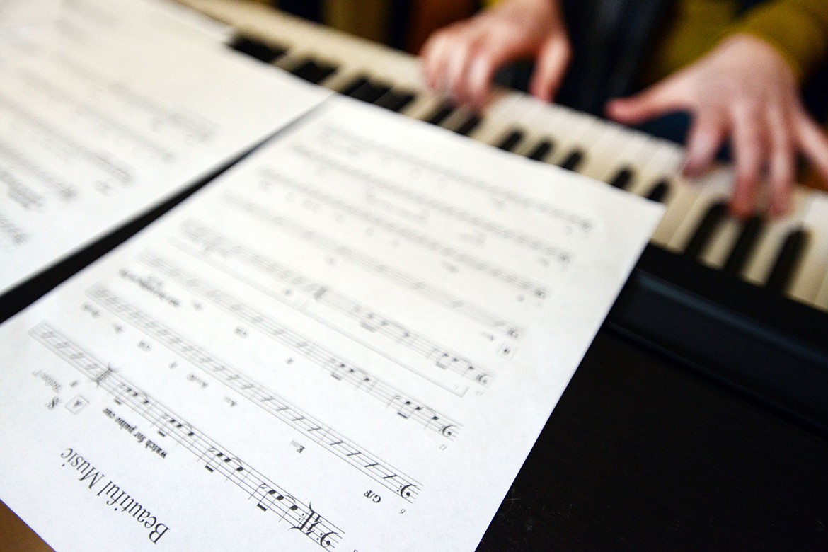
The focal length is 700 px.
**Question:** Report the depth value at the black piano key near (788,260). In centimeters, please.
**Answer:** 55.8 cm

